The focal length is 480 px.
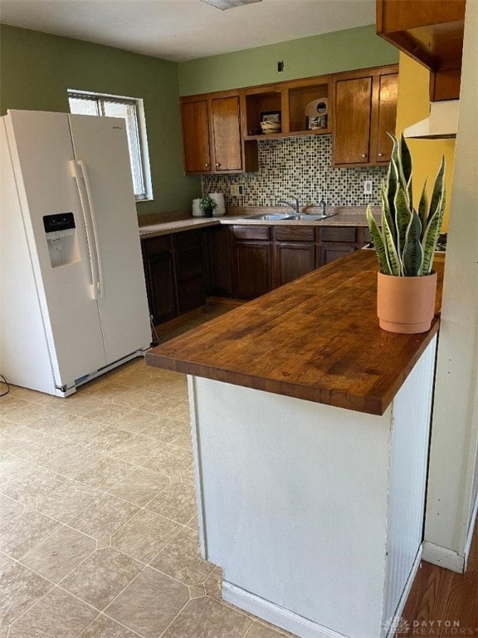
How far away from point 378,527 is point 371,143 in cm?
366

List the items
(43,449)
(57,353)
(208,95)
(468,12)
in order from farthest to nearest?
(208,95)
(57,353)
(43,449)
(468,12)

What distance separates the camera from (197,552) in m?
1.82

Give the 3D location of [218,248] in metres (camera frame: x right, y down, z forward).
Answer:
(-0.21, -0.71, 4.82)

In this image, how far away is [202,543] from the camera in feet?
5.08

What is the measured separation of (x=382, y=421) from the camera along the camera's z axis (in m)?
1.10

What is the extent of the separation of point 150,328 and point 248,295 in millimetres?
1298

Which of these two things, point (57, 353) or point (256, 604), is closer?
point (256, 604)

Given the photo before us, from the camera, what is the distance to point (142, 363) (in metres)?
3.66

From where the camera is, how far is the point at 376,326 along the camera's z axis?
1.35 metres

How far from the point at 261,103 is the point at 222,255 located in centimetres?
157

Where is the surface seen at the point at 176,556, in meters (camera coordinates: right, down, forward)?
(-0.24, 0.89, 1.79)

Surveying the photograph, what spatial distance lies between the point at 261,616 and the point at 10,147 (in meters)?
2.65

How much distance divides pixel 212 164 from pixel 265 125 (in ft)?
2.27

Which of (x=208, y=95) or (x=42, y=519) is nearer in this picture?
(x=42, y=519)

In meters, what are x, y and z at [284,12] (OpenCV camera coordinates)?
(0.33, -2.26, 3.51)

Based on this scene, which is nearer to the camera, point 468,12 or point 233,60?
point 468,12

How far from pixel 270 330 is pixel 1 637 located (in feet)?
4.26

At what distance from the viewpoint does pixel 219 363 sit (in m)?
1.17

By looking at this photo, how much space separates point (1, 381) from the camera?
136 inches

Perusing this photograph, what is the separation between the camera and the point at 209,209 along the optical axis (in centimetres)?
503

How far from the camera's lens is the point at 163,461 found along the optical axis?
2.40 m

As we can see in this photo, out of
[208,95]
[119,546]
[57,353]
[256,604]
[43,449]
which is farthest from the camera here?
[208,95]
